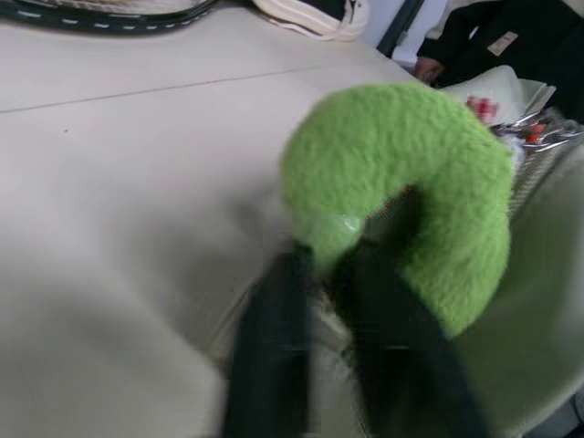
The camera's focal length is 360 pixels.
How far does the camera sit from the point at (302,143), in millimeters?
The point at (302,143) sits about 85mm away.
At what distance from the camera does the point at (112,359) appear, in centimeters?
Approximately 15.5cm.
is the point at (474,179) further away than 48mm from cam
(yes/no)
yes
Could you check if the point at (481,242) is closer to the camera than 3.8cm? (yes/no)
no
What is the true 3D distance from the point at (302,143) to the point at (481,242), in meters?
I get 0.049m.
